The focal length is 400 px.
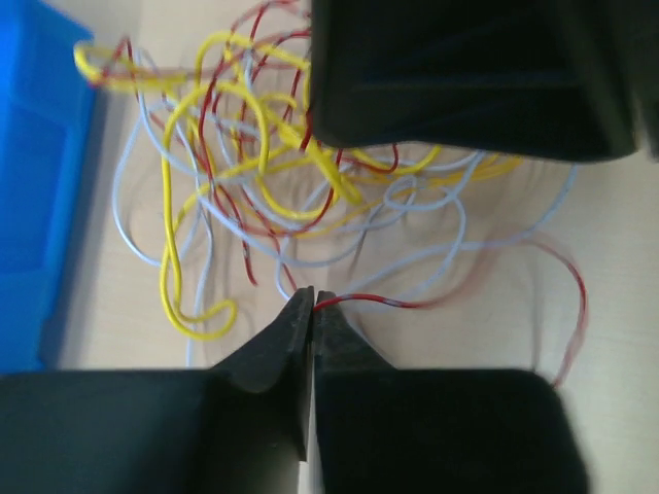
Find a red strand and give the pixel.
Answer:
[360,296]

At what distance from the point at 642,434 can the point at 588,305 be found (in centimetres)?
5.0

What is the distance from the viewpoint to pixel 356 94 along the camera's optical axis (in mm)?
77

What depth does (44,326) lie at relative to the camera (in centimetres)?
21.1

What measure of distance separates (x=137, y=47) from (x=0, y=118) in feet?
0.25

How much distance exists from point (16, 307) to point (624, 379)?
0.25m

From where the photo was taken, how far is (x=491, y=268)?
159 millimetres

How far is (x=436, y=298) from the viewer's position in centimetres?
16.4

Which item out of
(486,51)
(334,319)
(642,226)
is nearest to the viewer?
(486,51)

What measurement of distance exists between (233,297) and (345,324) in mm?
94

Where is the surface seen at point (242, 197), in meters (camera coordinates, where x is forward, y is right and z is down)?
(0.184, -0.041, -0.025)

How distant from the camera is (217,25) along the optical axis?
18.6cm

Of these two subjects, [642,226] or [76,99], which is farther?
[76,99]

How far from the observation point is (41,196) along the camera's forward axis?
17.1 centimetres

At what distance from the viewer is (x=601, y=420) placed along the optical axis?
0.15 metres

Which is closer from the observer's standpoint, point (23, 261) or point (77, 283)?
point (23, 261)

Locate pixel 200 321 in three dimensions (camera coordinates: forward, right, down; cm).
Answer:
(18.6, -6.1, 3.2)

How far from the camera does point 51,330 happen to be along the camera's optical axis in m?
0.21
